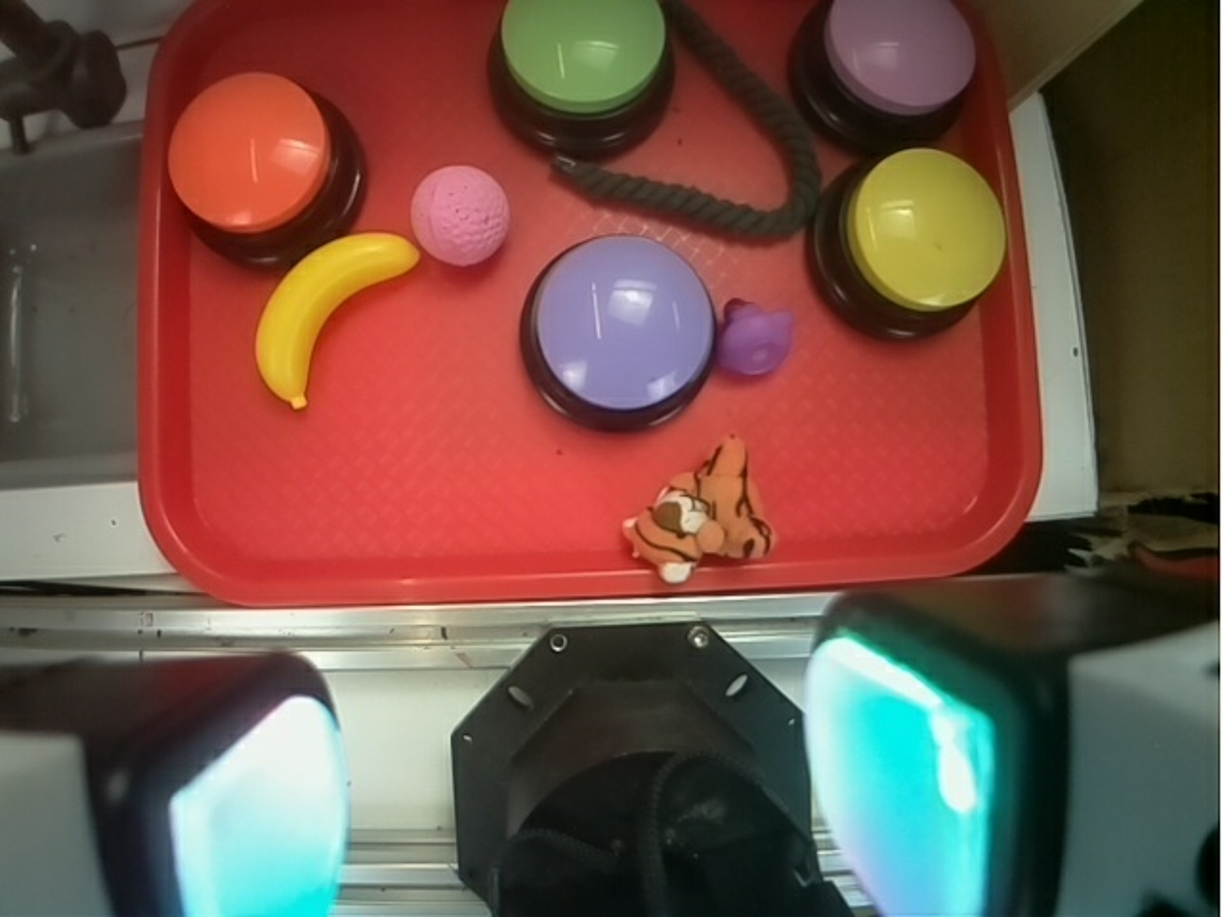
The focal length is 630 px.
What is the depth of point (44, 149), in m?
0.293
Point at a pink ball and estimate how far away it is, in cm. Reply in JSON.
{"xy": [459, 214], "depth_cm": 26.2}
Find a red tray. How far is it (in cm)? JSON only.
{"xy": [189, 554], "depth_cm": 27.2}
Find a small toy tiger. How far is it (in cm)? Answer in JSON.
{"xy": [695, 522], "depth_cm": 26.2}
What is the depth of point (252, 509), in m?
0.285
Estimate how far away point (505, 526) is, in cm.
28.6
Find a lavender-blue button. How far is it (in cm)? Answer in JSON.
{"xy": [615, 321], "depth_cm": 25.5}
